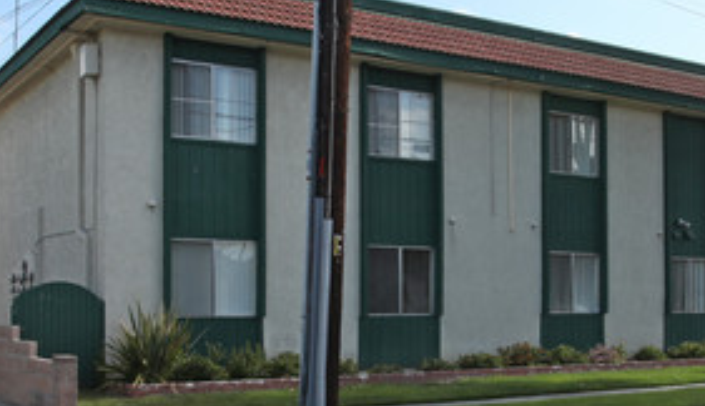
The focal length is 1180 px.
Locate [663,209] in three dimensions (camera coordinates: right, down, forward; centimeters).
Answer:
(677, 14, 2521)

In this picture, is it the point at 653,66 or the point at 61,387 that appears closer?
the point at 61,387

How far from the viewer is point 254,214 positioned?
19.3m

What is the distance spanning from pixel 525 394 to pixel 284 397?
11.6ft

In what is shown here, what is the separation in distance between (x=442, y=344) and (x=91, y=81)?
306 inches

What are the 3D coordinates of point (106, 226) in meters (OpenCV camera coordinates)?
(-3.65, 0.34, 17.89)

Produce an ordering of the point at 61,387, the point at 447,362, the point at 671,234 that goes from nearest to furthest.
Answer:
the point at 61,387, the point at 447,362, the point at 671,234

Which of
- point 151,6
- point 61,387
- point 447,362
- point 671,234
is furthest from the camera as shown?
point 671,234

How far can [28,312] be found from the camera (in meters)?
17.2

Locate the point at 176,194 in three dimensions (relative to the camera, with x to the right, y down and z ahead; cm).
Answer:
(-272, -15, 1858)

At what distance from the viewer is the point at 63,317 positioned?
17.3 meters

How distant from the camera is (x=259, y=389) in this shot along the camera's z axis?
57.3ft

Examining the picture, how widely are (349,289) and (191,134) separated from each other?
3.87 meters

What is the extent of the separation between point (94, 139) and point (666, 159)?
12905mm

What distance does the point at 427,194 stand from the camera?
70.3 ft

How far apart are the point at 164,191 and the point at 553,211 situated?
8.40 m

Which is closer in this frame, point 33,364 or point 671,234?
point 33,364

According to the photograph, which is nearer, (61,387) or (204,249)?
(61,387)

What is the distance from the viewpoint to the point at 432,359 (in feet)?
68.7

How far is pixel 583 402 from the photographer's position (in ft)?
50.9

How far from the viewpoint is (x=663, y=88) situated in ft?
80.9

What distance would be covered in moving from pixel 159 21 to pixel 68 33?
168cm

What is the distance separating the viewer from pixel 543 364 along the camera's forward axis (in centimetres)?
2146
